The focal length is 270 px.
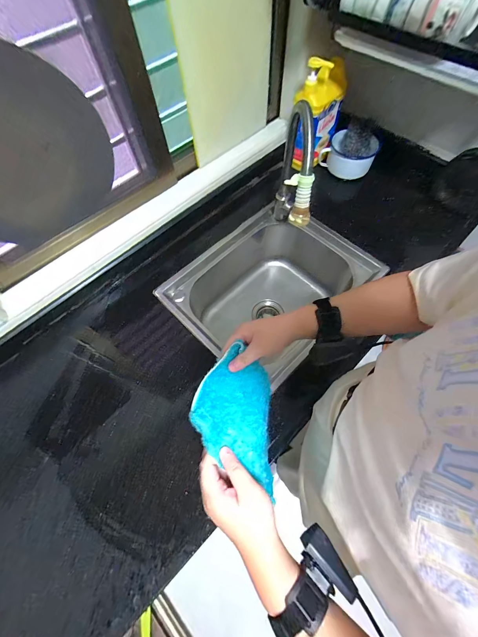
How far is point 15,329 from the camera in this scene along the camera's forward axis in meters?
0.634

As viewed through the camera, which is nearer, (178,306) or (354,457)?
(354,457)

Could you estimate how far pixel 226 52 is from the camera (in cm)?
78.0

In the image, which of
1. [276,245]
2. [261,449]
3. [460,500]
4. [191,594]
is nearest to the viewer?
[460,500]

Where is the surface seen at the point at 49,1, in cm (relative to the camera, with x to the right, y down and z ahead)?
(-52.7, -88.1, 74.4)

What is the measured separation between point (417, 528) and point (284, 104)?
3.574ft

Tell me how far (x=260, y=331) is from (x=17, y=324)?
0.592 m

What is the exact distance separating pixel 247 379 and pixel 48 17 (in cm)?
117.8

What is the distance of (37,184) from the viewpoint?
0.631 m

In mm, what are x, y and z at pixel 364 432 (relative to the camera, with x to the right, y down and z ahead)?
(140, 127, 297)

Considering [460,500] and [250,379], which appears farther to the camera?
[250,379]

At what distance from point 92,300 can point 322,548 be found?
0.716 meters

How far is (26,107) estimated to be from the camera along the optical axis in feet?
1.703

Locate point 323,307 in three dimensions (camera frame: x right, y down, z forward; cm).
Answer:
(13.4, -1.7, 42.7)

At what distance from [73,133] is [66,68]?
0.145 metres

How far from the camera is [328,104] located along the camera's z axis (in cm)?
77.4

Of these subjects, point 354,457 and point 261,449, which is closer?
point 354,457

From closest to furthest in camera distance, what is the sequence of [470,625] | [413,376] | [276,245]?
[470,625]
[413,376]
[276,245]

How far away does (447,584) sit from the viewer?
0.169 meters

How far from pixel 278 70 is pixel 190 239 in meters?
0.530

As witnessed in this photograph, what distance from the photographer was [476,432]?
0.193m

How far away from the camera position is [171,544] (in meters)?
0.484

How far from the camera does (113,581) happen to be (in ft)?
1.529
